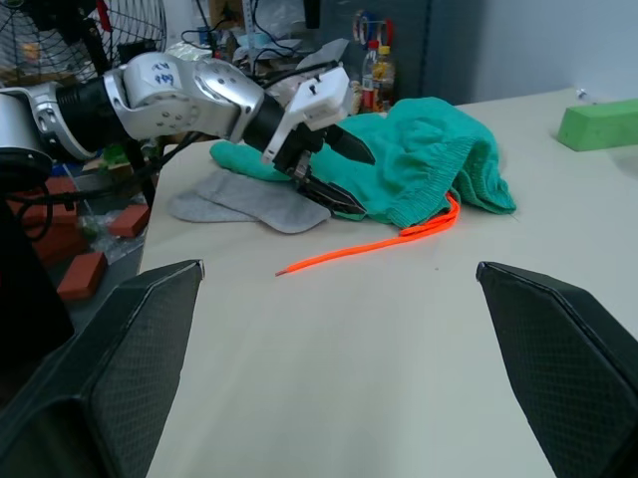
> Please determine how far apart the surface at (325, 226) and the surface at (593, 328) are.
About 34.4 centimeters.
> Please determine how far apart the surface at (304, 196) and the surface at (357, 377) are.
About 23.7 centimeters.
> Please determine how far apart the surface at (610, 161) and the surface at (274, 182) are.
About 40.9 centimeters.
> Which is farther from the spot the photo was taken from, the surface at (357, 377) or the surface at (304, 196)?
The surface at (304, 196).
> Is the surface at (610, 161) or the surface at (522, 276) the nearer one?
The surface at (522, 276).
